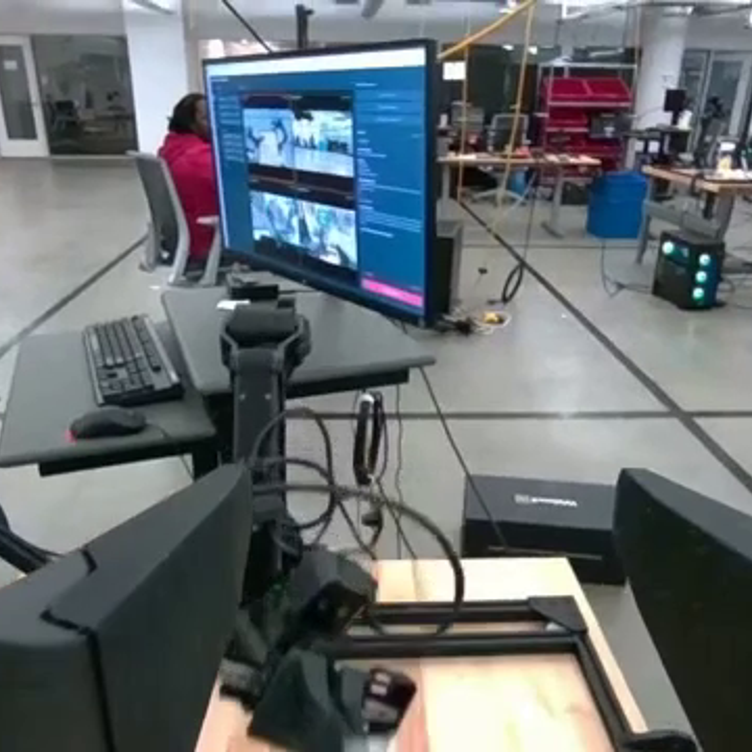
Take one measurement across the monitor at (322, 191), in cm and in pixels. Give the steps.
Actual size: about 41.3 cm
Edges: (322, 49), (322, 289)
Size in the image = 289 - 49 = 240 px
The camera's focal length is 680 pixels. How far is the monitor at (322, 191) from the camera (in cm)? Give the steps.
Distance from the camera = focal length * actual size / size in the image = 680 * 41.3 / 240 = 117.0 cm
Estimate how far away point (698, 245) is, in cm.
477.4
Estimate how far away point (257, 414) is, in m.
0.616
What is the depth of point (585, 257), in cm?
597.1
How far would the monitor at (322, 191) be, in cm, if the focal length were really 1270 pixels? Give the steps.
Distance from the camera = focal length * actual size / size in the image = 1270 * 41.3 / 240 = 218.5 cm
